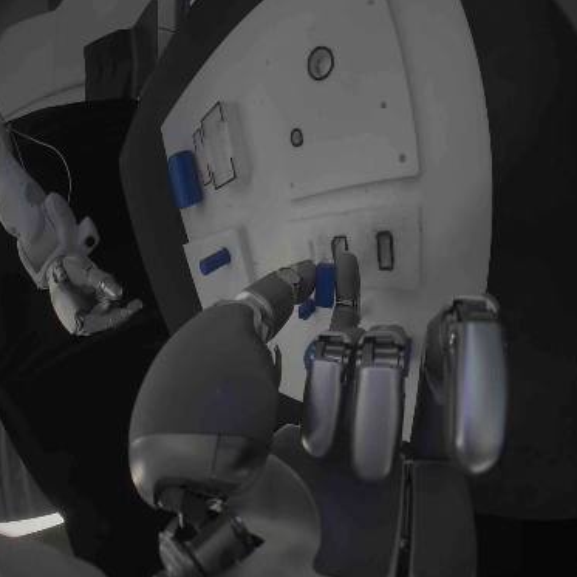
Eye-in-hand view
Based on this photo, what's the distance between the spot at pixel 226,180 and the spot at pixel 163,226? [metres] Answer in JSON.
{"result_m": 0.287}

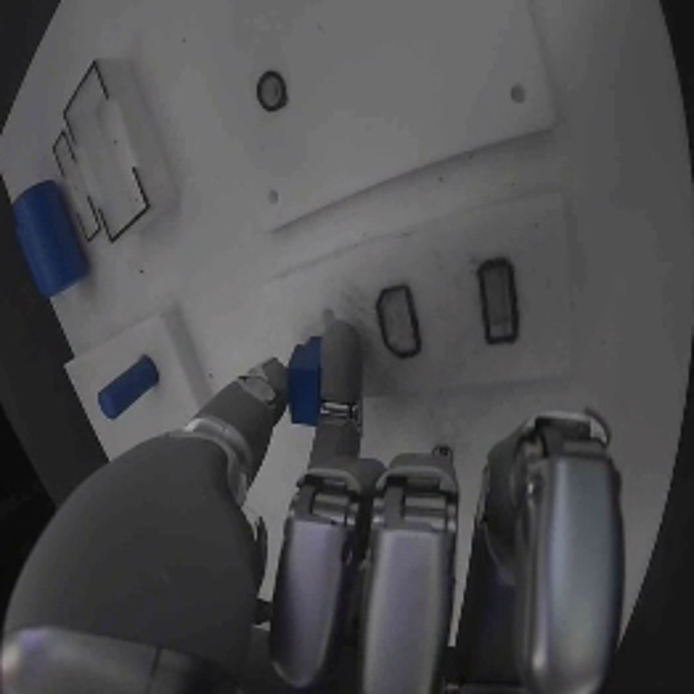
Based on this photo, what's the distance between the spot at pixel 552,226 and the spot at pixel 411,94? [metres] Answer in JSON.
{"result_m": 0.055}

